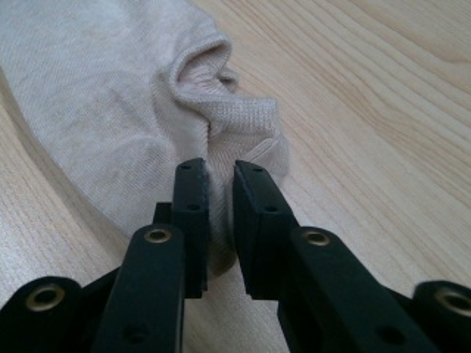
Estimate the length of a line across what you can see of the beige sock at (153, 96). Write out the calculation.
True size ≈ 8.1 cm
Endpoints: (59, 167), (229, 40)
Size in pixels = √((229 - 59)² + (167 - 40)²) = 212 px
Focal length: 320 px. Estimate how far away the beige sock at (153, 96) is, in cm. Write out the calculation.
Depth = focal length × true size / size in pixels = 320 × 8.1 / 212 = 12.2 cm
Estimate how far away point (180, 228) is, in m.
0.074
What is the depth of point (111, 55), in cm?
13.4
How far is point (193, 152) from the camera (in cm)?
11.0
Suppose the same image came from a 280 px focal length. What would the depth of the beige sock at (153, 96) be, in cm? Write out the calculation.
Depth = focal length × true size / size in pixels = 280 × 8.1 / 212 = 10.7 cm
